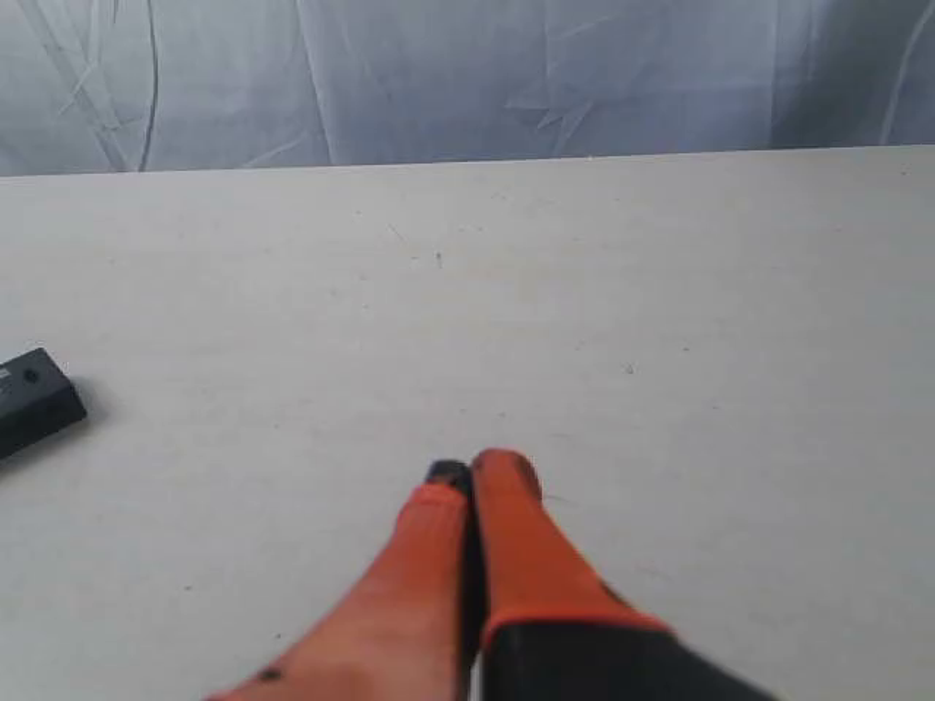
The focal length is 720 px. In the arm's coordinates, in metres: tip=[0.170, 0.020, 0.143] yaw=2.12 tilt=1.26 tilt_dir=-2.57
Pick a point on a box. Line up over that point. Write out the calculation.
Box: pixel (37, 402)
Spot straight below the gripper: below the picture
Gap right in the picture ≈ -0.237 m
Gap up in the picture ≈ 0.208 m
Picture right, in the arm's axes = (cos(yaw), sin(yaw)) = (cos(2.12), sin(2.12)) = (-0.522, 0.853)
Picture up, in the arm's axes = (-sin(yaw), cos(yaw)) = (-0.853, -0.522)
Move = gap right × picture right + gap up × picture up = -0.237 × (-0.522, 0.853) + 0.208 × (-0.853, -0.522) = (-0.054, -0.311) m
New position = tip + move = (0.170, 0.020) + (-0.054, -0.311) = (0.116, -0.291) m
Length of the move = √((-0.054)² + (-0.311)²) = 0.316 m
Lined up before the move (within 0.02 m)? 0.316 ≥ 0.02, so no
